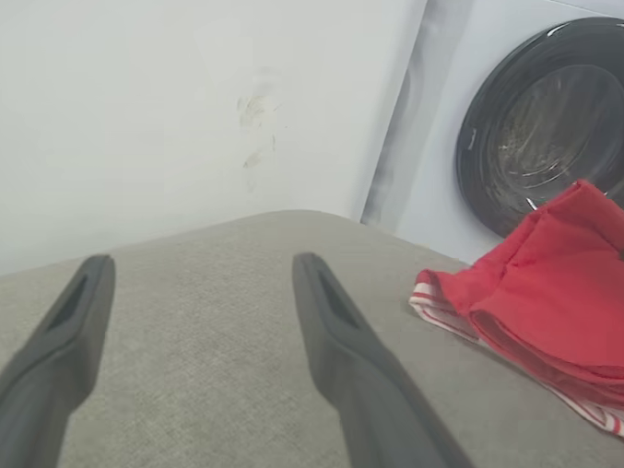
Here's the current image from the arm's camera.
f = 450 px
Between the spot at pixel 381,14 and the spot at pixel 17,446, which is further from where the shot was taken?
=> the spot at pixel 381,14
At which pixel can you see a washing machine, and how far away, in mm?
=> 555,131, 1071 millimeters
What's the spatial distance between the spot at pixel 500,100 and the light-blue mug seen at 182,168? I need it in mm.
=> I can't spot any light-blue mug.
